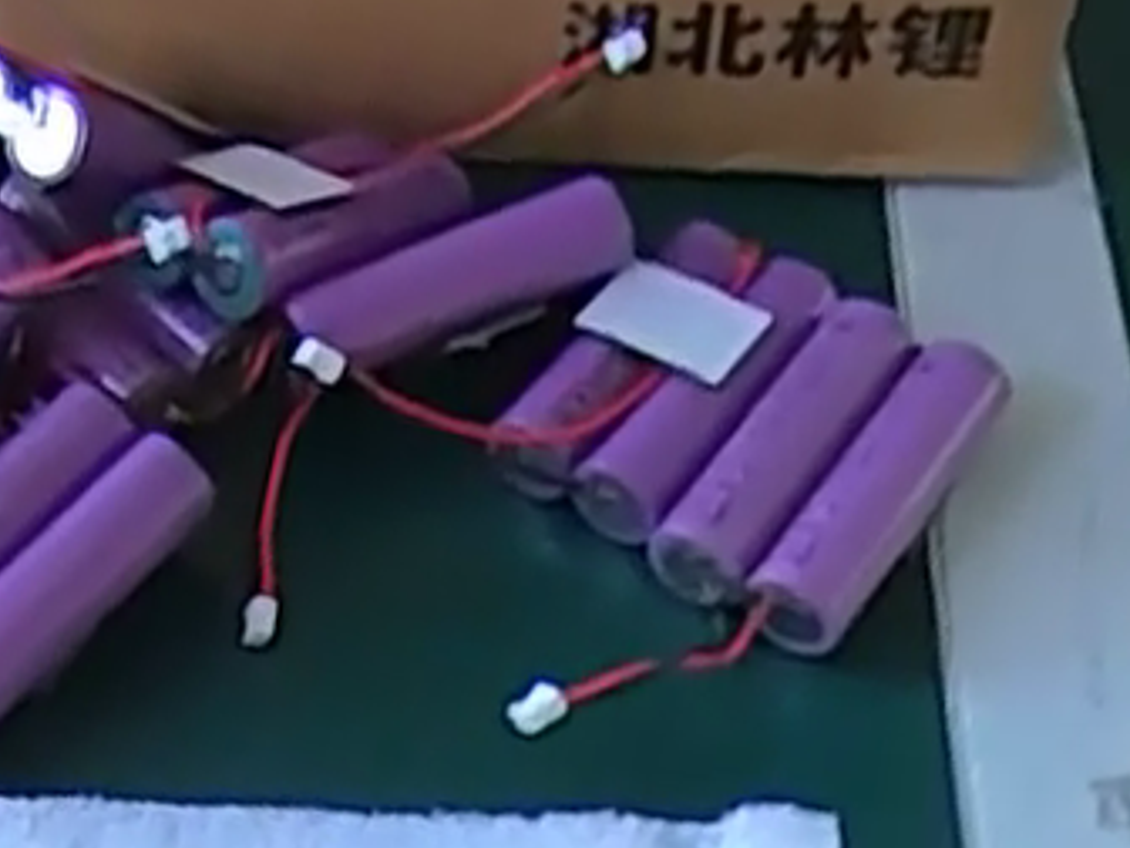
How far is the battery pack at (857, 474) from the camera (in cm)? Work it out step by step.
Edge pixels: (978, 346), (763, 639)
True size ≈ 6.4 cm
Size in the image = sqrt((978 - 763)^2 + (639 - 346)^2) = 363 px
Focal length ≈ 2110 px
Depth = focal length * true size / size in the image = 2110 * 6.4 / 363 = 37.2 cm
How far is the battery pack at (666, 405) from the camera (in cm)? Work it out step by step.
Edge pixels: (746, 244), (543, 497)
True size ≈ 5.9 cm
Size in the image = sqrt((746 - 543)^2 + (497 - 244)^2) = 324 px
Depth = focal length * true size / size in the image = 2110 * 5.9 / 324 = 38.4 cm
